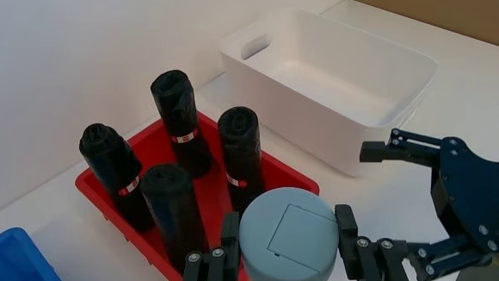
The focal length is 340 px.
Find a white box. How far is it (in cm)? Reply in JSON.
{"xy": [329, 84], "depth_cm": 64.4}
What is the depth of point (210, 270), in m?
0.15
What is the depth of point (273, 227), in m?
0.17
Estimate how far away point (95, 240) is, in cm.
41.5
